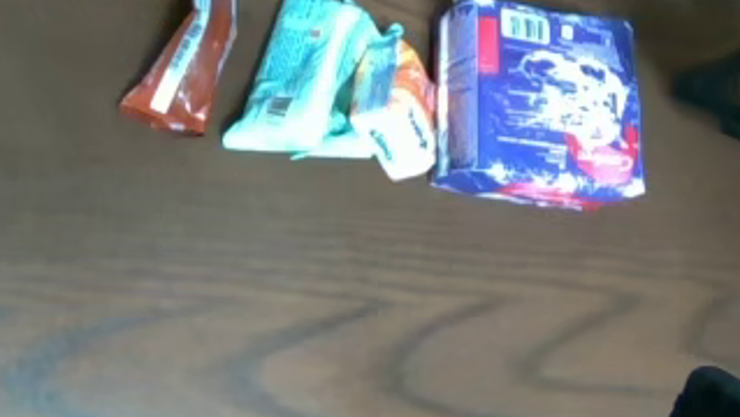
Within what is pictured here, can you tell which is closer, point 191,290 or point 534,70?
point 191,290

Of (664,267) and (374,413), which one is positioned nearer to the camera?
(374,413)

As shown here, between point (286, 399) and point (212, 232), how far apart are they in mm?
104

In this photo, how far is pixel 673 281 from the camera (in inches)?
22.13

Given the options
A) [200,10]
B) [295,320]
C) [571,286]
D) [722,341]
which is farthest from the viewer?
[722,341]

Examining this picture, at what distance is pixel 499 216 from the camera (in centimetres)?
51.2

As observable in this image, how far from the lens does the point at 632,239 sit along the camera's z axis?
0.552 metres

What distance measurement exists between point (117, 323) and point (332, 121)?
16.4cm

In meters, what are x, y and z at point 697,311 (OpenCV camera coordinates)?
(0.233, 0.073, 0.566)

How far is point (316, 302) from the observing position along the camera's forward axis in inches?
17.79

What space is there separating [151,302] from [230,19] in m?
0.165

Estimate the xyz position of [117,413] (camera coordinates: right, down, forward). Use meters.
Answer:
(-0.134, 0.108, 0.398)

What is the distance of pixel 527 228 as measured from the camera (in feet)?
1.703

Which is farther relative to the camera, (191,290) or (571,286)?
(571,286)

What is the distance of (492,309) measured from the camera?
499 mm

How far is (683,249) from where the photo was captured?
0.571 meters

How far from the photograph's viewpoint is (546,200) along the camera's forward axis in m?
0.492

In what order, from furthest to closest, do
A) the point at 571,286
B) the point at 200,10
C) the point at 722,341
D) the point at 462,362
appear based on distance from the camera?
the point at 722,341, the point at 571,286, the point at 462,362, the point at 200,10

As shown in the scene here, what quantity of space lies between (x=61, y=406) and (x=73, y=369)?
19 millimetres

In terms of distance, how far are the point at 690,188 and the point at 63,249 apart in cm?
44.5

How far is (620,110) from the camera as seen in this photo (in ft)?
1.597

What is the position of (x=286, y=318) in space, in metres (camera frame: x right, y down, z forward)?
(-0.049, 0.063, 0.443)

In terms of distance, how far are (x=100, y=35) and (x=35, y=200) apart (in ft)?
0.335
